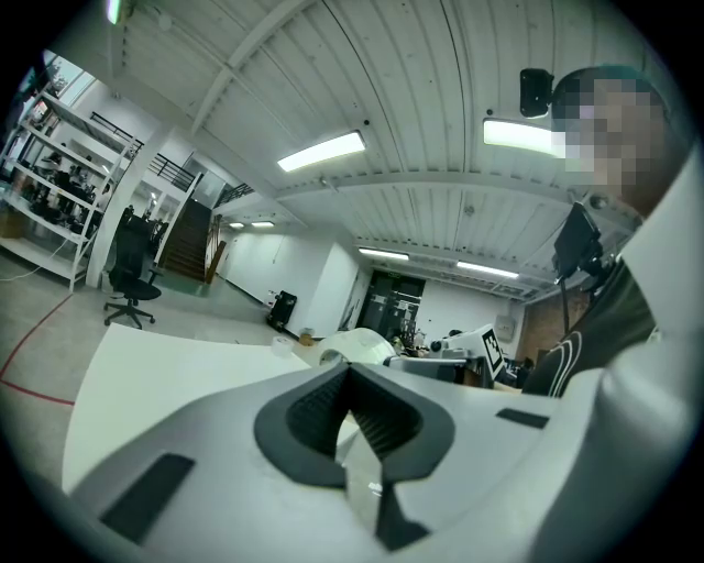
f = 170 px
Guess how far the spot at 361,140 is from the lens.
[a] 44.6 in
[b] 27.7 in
a
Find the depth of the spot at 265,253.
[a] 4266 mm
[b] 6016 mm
a
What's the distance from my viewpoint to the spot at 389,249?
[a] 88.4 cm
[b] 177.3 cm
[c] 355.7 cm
c
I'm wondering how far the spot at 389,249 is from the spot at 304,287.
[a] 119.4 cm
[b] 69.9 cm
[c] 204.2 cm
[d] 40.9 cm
c
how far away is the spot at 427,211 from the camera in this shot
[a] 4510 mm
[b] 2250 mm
b
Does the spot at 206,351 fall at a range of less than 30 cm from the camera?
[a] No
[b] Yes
a
